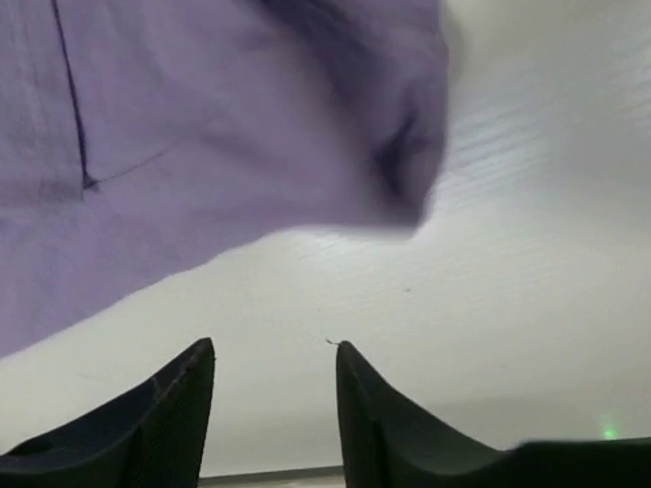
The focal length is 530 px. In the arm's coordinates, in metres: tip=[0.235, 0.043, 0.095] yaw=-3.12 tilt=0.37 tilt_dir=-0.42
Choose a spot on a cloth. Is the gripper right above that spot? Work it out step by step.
Cloth: pixel (74, 131)
Going straight down, the gripper lands at: (351, 198)
Error right in the picture: about -0.124 m
Error up in the picture: about 0.012 m
Picture right, in the arm's axes = (cos(yaw), sin(yaw)) = (cos(-3.12), sin(-3.12)) = (-1.000, -0.022)
Picture up, in the arm's axes = (-sin(yaw), cos(yaw)) = (0.022, -1.000)
Move = error right * picture right + error up * picture up = -0.124 * (-1.000, -0.022) + 0.012 * (0.022, -1.000) = (0.124, -0.009) m
Goal = tip + move = (0.235, 0.043) + (0.124, -0.009) = (0.359, 0.034) m
Length of the move = sqrt(0.124^2 + (-0.009)^2) = 0.124 m
Lined up (within 0.02 m)? 0.124 >= 0.02, so no
